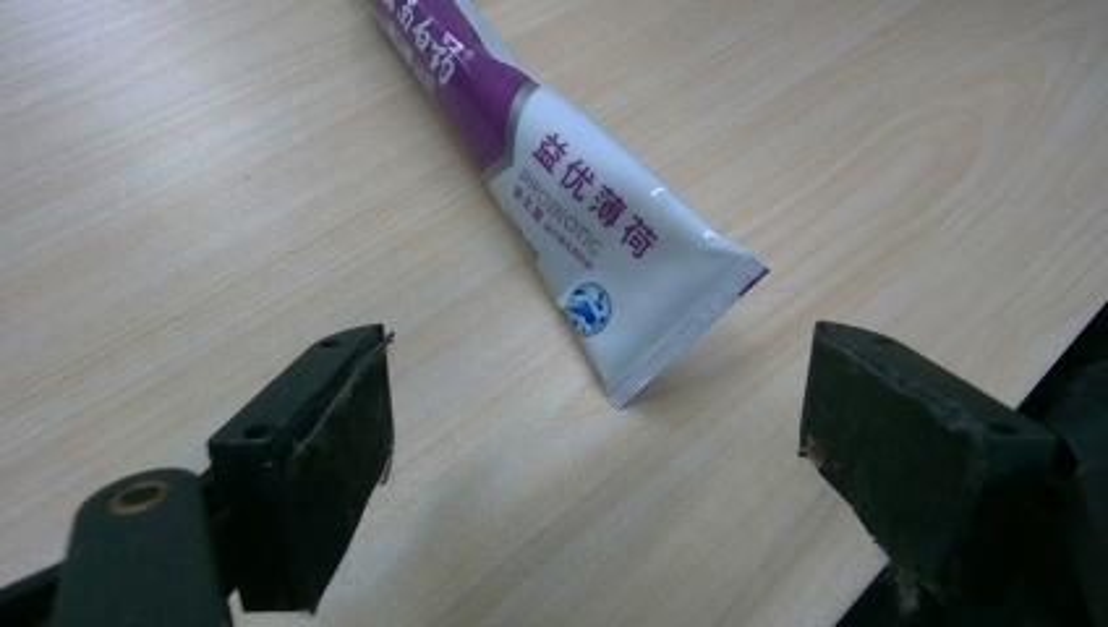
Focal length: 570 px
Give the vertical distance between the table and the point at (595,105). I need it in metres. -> 0.000m
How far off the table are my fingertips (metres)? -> 0.026m
